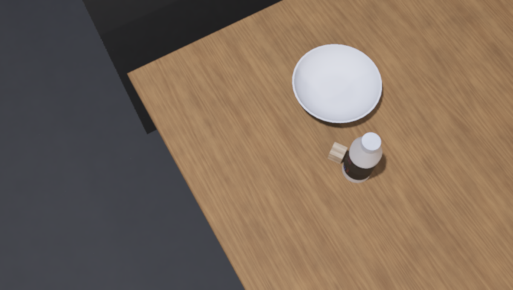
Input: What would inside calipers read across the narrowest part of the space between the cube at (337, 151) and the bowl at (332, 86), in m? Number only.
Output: 0.03
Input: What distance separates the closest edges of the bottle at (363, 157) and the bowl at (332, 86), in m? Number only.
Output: 0.05
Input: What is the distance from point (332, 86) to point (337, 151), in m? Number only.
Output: 0.14
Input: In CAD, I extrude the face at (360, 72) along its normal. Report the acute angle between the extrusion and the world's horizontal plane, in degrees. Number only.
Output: 51
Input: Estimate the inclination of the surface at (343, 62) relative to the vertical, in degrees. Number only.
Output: 52
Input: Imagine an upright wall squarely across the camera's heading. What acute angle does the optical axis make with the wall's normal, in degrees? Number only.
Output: 68
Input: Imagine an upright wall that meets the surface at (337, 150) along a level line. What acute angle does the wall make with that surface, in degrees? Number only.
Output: 90
